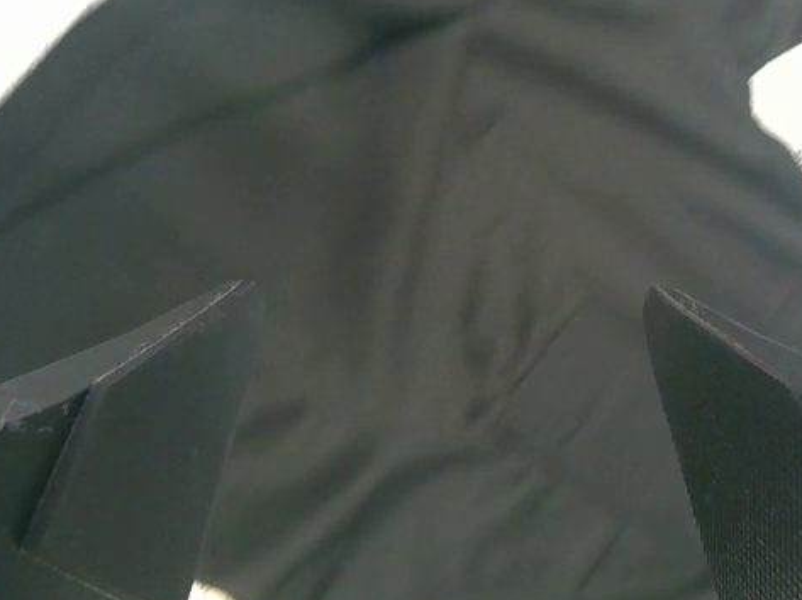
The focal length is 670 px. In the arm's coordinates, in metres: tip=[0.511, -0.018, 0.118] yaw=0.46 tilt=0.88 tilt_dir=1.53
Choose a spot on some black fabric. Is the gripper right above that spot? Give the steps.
Black fabric: at (429, 97)
Going straight down, the gripper lands at: (306, 235)
Offset right in the picture: about 0.048 m
Offset up in the picture: about 0.049 m
Picture right, in the arm's axes = (cos(yaw), sin(yaw)) = (cos(0.46), sin(0.46)) = (0.896, 0.444)
Picture up, in the arm's axes = (-sin(yaw), cos(yaw)) = (-0.444, 0.896)
Move = offset right * picture right + offset up * picture up = 0.048 * (0.896, 0.444) + 0.049 * (-0.444, 0.896) = (0.021, 0.065) m
New position = tip + move = (0.511, -0.018) + (0.021, 0.065) = (0.532, 0.047) m
Length of the move = sqrt(0.021^2 + 0.065^2) = 0.068 m
Lined up (within 0.02 m)? 0.068 >= 0.02, so no
